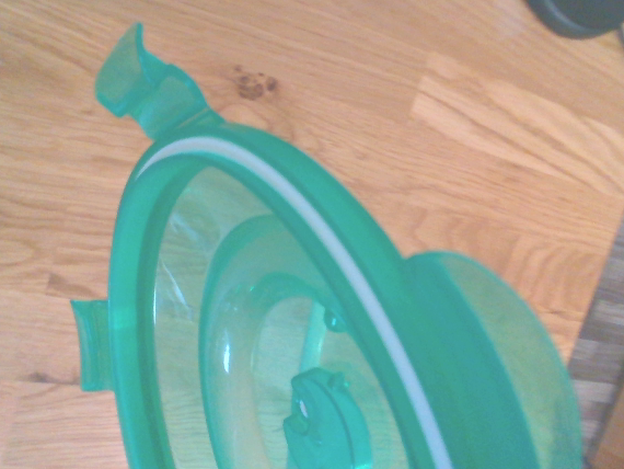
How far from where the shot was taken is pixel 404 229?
47.5cm

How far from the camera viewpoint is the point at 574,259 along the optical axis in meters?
0.557

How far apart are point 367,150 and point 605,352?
152.8cm

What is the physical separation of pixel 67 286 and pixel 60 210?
0.146 ft

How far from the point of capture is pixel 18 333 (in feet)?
1.244

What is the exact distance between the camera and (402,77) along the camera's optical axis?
17.38 inches

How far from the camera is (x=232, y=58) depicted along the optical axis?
392 millimetres

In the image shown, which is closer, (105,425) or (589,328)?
(105,425)

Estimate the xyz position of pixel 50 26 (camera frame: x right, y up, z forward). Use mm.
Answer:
(-136, 109, 350)

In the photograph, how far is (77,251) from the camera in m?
0.382

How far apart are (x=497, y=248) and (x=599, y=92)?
14.3 centimetres

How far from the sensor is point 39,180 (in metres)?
0.366

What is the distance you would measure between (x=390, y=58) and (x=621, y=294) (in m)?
1.494

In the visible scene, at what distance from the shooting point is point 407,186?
46.6cm

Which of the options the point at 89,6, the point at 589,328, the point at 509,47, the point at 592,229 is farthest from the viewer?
the point at 589,328

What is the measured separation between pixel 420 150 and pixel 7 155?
26.1 centimetres

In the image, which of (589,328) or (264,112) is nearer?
(264,112)

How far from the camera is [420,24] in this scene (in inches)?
17.20

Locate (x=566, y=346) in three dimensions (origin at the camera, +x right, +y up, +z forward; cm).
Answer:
(22.1, -9.7, 58.1)

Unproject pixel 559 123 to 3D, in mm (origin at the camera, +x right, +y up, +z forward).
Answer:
(189, 85, 510)

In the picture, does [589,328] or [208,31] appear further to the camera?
[589,328]

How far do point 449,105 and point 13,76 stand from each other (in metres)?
0.276

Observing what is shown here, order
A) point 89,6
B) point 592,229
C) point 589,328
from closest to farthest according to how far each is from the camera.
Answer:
point 89,6, point 592,229, point 589,328
